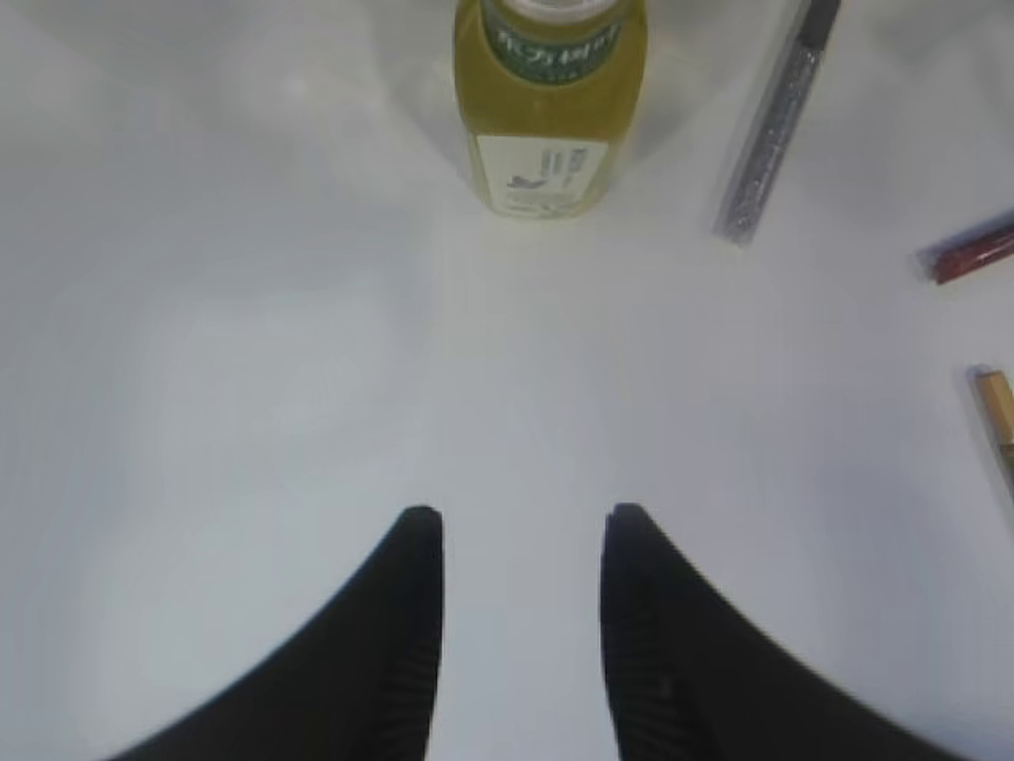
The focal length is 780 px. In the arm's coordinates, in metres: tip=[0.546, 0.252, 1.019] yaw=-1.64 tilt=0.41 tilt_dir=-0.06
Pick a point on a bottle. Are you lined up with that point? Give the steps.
Bottle: at (547, 70)
Where the gripper would land: (515, 443)
Error right in the picture ≈ 0.007 m
Error up in the picture ≈ 0.117 m
Picture right, in the arm's axes = (cos(yaw), sin(yaw)) = (cos(-1.64), sin(-1.64)) = (-0.069, -0.998)
Picture up, in the arm's axes = (-sin(yaw), cos(yaw)) = (0.998, -0.069)
Move = error right * picture right + error up * picture up = 0.007 * (-0.069, -0.998) + 0.117 * (0.998, -0.069) = (0.116, -0.015) m
Target = tip + move = (0.546, 0.252) + (0.116, -0.015) = (0.662, 0.237) m
Distance to move = sqrt(0.116^2 + (-0.015)^2) = 0.117 m
Lined up (within 0.02 m)? 0.117 >= 0.02, so no
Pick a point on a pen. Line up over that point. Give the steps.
Pen: at (766, 151)
Where the gripper would land: (515, 443)
Error right in the picture ≈ 0.117 m
Error up in the picture ≈ 0.138 m
Picture right, in the arm's axes = (cos(yaw), sin(yaw)) = (cos(-1.64), sin(-1.64)) = (-0.069, -0.998)
Picture up, in the arm's axes = (-sin(yaw), cos(yaw)) = (0.998, -0.069)
Move = error right * picture right + error up * picture up = 0.117 * (-0.069, -0.998) + 0.138 * (0.998, -0.069) = (0.130, -0.126) m
Target = tip + move = (0.546, 0.252) + (0.130, -0.126) = (0.676, 0.126) m
Distance to move = sqrt(0.130^2 + (-0.126)^2) = 0.181 m
Lined up already (within 0.02 m)? 0.181 >= 0.02, so no
